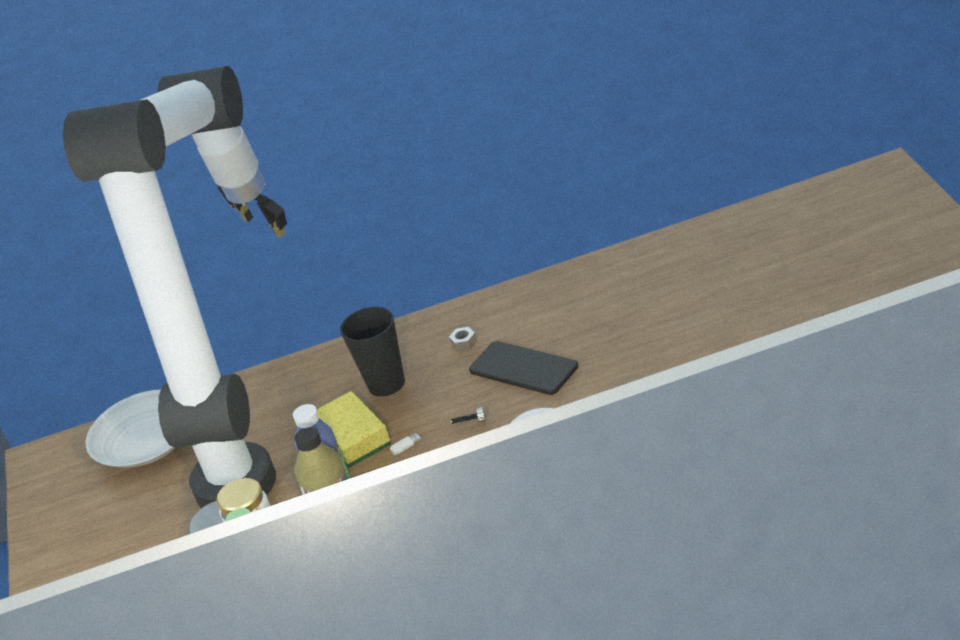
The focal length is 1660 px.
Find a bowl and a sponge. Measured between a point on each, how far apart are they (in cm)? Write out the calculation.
Bowl: pixel (129, 433), depth ≈ 235.4 cm
Sponge: pixel (354, 428), depth ≈ 220.2 cm
Offset across the image ≈ 33.1 cm
Depth offset = 235.4 - 220.2 = 15.2 cm
Straight-line distance = √(offset across the image² + depth offset²) = √(33.1² + 15.2²) = 36.4 cm
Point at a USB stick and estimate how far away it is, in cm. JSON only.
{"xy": [404, 444], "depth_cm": 219.3}
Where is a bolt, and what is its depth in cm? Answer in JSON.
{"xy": [471, 416], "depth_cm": 220.4}
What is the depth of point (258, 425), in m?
2.310
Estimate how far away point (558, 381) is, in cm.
222.8
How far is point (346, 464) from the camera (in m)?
2.193
